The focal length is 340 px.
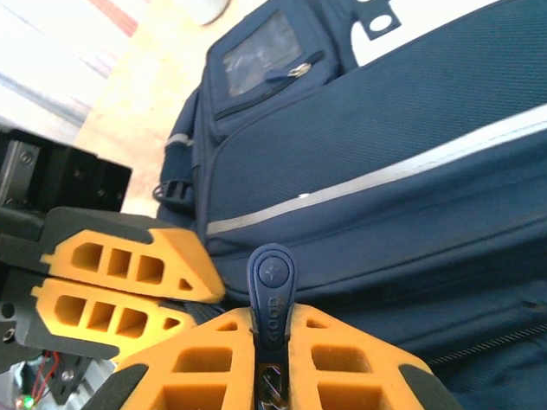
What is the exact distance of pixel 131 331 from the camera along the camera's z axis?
0.399ft

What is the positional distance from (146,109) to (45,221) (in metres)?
0.462

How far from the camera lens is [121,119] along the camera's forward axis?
571 millimetres

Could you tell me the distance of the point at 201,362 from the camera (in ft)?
0.238

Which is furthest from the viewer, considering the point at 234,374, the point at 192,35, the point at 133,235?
the point at 192,35

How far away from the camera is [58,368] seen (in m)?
0.397

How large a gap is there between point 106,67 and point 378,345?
794mm

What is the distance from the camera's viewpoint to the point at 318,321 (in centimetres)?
8.2

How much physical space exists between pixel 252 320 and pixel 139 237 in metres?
0.060

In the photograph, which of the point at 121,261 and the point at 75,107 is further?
the point at 75,107

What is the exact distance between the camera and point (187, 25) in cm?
55.8

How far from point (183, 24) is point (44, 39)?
0.270 meters

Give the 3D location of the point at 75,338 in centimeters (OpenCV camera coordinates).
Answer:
(-6.9, 4.6, 11.7)

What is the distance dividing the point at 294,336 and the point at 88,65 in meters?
0.772

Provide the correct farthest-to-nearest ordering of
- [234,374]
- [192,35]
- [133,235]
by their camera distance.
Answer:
1. [192,35]
2. [133,235]
3. [234,374]

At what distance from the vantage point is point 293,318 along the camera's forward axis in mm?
83

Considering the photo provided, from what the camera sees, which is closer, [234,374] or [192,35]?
[234,374]

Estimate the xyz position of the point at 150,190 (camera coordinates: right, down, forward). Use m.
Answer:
(-0.166, -0.019, 0.456)

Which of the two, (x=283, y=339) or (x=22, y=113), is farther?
(x=22, y=113)

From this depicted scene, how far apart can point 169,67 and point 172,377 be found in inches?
22.23

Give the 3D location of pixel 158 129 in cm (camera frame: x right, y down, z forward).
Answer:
(-16.8, -11.1, 49.6)

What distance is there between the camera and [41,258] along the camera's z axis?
11.8 centimetres

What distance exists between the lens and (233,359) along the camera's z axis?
6.6 centimetres
